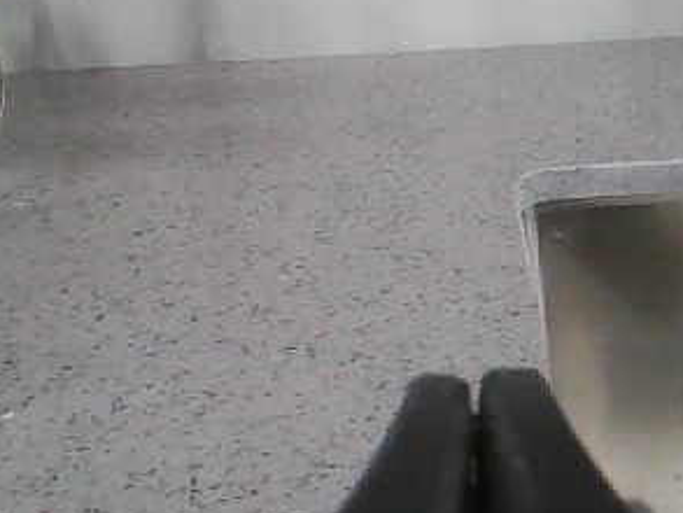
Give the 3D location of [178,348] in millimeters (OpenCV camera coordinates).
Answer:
(-52, 30, 388)

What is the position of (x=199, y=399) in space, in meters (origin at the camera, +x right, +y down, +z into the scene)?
(-0.042, 0.043, 0.359)

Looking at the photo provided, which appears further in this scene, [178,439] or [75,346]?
[75,346]

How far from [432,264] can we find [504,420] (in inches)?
12.55

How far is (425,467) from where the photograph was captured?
9.5 cm

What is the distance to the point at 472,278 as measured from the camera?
1.339 ft

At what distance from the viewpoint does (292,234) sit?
0.454 metres

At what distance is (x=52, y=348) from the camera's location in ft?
1.300

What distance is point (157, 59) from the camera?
26.41 inches

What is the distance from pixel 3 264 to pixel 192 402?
0.445ft

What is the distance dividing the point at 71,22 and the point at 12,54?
0.132 feet

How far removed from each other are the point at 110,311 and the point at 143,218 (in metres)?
0.076

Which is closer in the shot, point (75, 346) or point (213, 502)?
point (213, 502)

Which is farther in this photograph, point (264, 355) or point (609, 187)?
point (609, 187)

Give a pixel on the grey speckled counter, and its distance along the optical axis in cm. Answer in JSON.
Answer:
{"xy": [178, 257], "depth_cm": 44.7}

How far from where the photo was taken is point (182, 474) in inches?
12.90

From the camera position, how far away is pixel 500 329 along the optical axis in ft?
1.231

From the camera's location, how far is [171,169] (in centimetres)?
52.7
